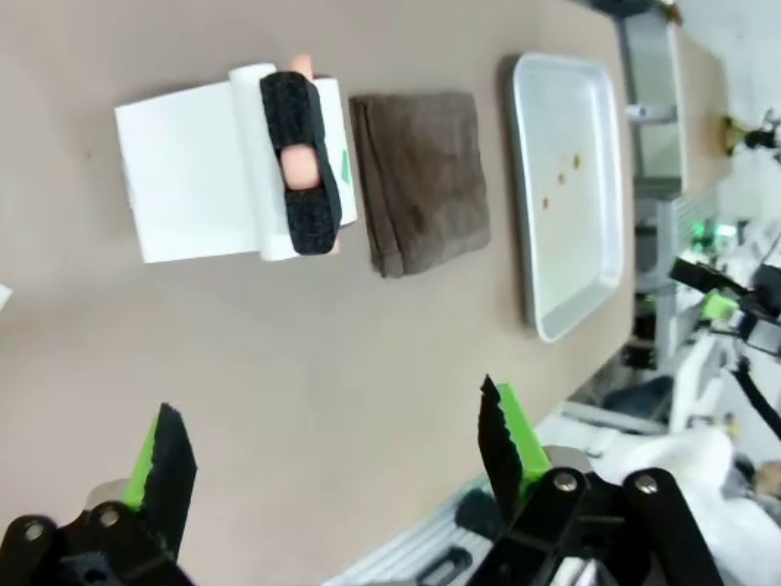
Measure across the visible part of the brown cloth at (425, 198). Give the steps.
Physical span ≈ 16.2 cm
Edges: (411, 94), (435, 266)
Span in the image = √((435 − 411)² + (266 − 94)²) = 174 px
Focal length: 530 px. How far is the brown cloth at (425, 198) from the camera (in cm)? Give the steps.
Depth = focal length × physical span ÷ span in the image = 530 × 16.2 ÷ 174 = 49.3 cm
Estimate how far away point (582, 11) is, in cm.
71.6
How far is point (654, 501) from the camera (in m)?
0.083
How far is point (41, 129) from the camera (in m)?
0.280
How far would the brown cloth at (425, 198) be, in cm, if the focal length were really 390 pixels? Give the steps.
Depth = focal length × physical span ÷ span in the image = 390 × 16.2 ÷ 174 = 36.3 cm
